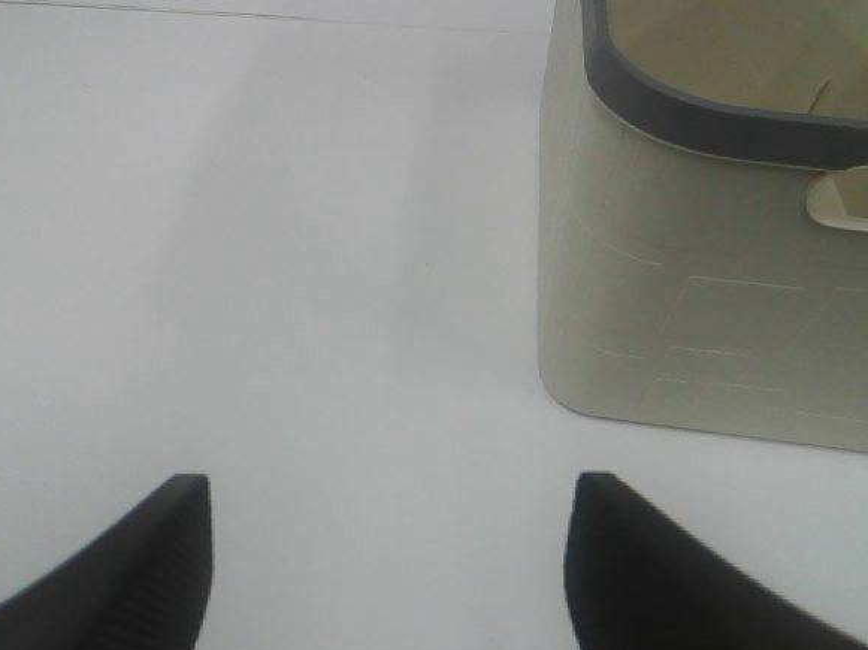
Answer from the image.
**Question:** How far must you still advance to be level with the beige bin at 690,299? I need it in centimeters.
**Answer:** 21.8

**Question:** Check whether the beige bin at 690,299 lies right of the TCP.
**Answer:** yes

